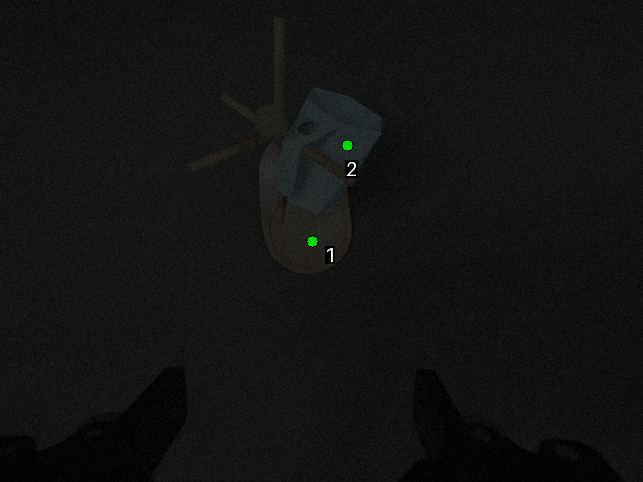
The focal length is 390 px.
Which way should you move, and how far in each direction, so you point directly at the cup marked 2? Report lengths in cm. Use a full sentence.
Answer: To point right at the cup marked 2, I need to shift 3.0 cm to the right and 13.4 cm up.
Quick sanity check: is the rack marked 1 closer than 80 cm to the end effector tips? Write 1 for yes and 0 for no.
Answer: 1
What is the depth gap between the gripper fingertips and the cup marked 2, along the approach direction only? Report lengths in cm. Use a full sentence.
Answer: The along-axis distance from the fingertips to the cup marked 2 works out to 19.2 cm.
